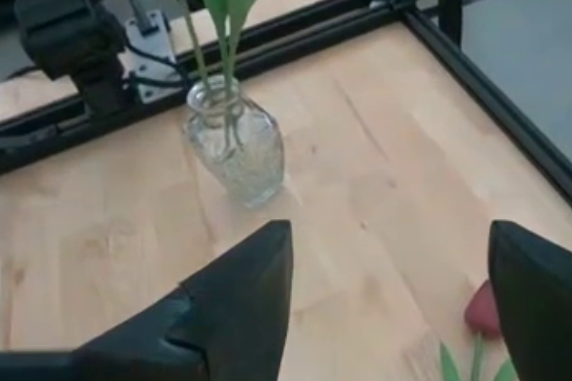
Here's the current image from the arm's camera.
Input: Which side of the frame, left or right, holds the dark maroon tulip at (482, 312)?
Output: Right.
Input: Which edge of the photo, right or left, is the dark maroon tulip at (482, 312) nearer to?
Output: Right.
